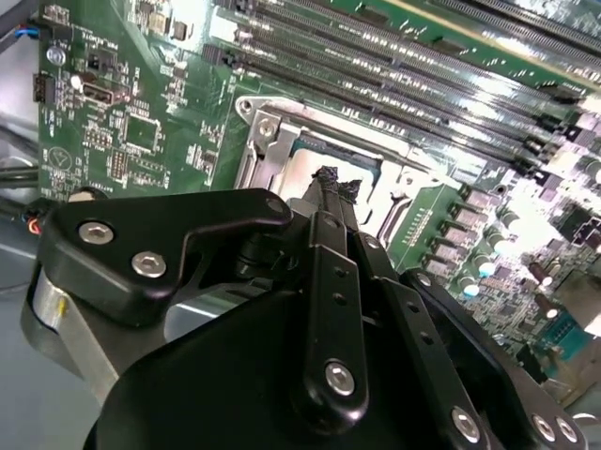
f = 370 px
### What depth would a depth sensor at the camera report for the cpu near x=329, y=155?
6.6 in

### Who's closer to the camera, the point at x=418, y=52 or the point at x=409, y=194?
the point at x=418, y=52

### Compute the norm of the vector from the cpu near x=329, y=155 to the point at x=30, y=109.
6.3 in

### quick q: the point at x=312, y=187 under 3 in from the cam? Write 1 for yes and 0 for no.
0

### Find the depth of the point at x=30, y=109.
7.7 in

